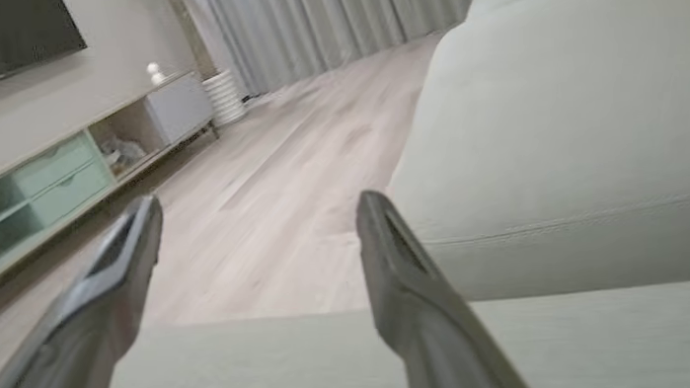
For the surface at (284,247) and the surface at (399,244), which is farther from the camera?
The surface at (284,247) is more distant.
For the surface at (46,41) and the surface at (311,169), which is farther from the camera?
The surface at (46,41) is more distant.
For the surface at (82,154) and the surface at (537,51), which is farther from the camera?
The surface at (82,154) is more distant.
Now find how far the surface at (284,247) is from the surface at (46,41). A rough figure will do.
~6 ft
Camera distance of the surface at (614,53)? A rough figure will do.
That's 2 ft.
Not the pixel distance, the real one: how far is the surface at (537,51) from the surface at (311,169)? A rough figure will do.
roughly 4 ft
